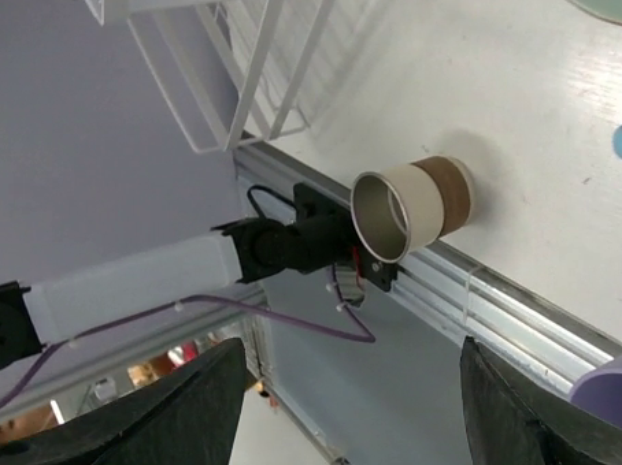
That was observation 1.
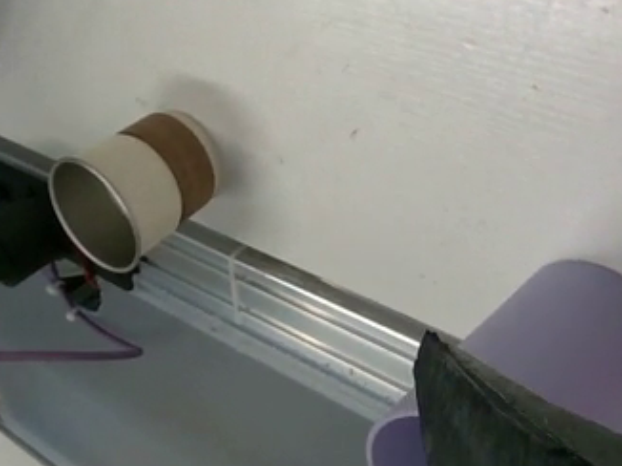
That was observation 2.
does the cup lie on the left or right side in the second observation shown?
left

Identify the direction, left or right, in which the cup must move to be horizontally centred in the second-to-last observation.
left

